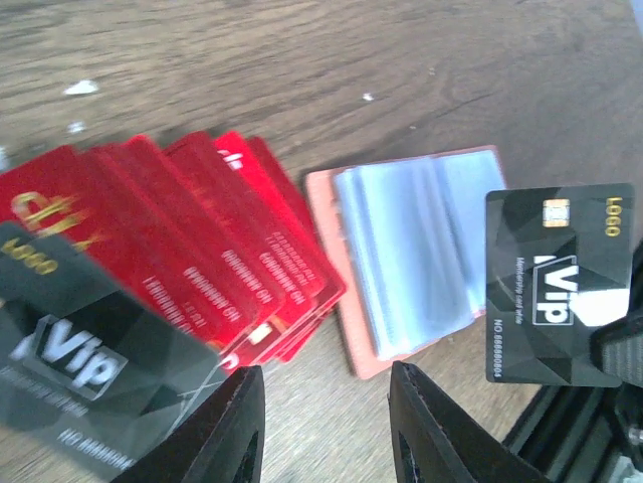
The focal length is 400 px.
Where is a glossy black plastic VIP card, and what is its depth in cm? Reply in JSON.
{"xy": [559, 256], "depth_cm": 15.6}
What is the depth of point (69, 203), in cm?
13.3
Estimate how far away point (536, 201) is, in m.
0.15
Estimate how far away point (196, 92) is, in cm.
17.4
